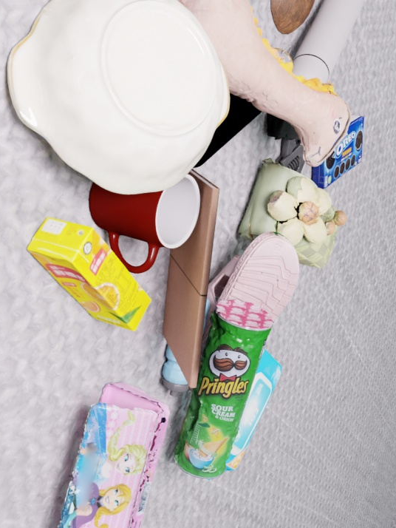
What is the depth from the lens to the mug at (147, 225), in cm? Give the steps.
Opposite edges: (89, 210), (200, 210)
Real size across the line of sight ~ 10.9 cm
Size in the image = 200 - 89 = 111 px
Focal length ~ 680 px
Depth = focal length * real size / size in the image = 680 * 10.9 / 111 = 66.8 cm
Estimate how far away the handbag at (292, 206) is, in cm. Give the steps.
Opposite edges: (253, 183), (345, 223)
Real size across the line of sight ~ 13.7 cm
Size in the image = sqrt((345 - 253)**2 + (223 - 183)**2) = 100 px
Depth = focal length * real size / size in the image = 680 * 13.7 / 100 = 93.2 cm
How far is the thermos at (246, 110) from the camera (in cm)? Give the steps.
Opposite edges: (289, 59), (196, 167)
Real size across the line of sight ~ 16.4 cm
Size in the image = sqrt((289 - 196)**2 + (167 - 59)**2) = 143 px
Depth = focal length * real size / size in the image = 680 * 16.4 / 143 = 78.0 cm
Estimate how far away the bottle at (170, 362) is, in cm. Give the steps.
Opposite edges: (206, 300), (178, 395)
Real size across the line of sight ~ 12.3 cm
Size in the image = sqrt((206 - 178)**2 + (395 - 300)**2) = 99 px
Depth = focal length * real size / size in the image = 680 * 12.3 / 99 = 84.5 cm
